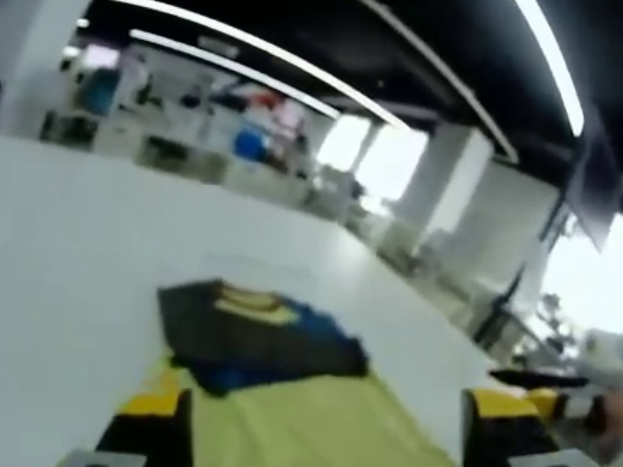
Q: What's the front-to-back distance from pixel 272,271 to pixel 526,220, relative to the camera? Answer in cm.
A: about 351.8 cm
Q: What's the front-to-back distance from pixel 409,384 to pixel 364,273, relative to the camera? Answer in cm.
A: about 49.4 cm
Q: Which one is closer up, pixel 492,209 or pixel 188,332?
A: pixel 188,332
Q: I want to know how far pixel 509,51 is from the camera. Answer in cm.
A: about 217.7 cm
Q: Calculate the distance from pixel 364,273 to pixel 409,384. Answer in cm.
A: about 51.3 cm
